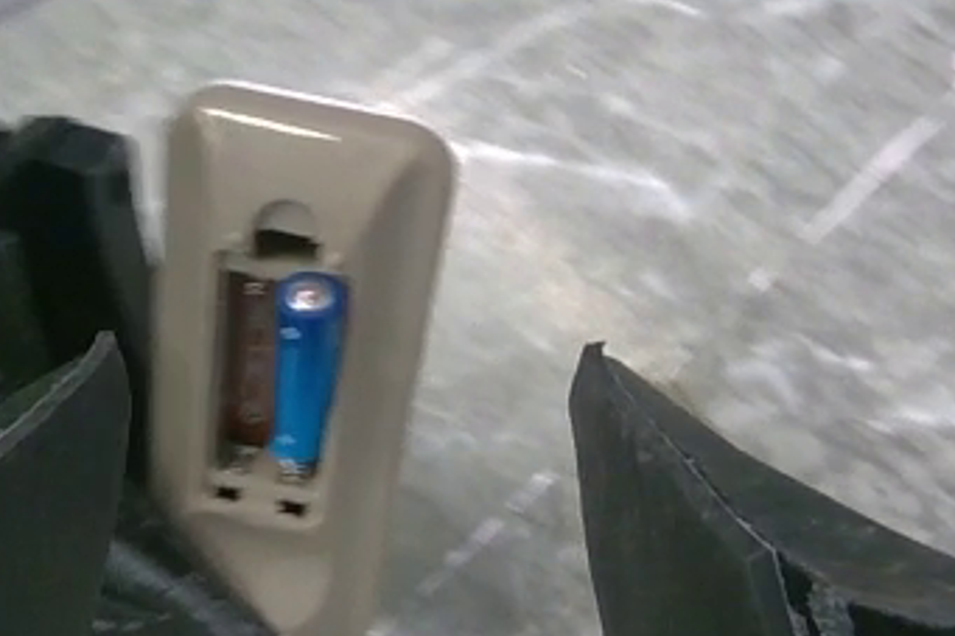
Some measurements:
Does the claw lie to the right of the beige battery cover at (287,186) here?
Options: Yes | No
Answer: Yes
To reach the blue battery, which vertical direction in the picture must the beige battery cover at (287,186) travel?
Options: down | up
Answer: down
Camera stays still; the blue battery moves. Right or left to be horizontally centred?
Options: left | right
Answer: right
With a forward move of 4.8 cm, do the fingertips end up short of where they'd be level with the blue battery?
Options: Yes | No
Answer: No
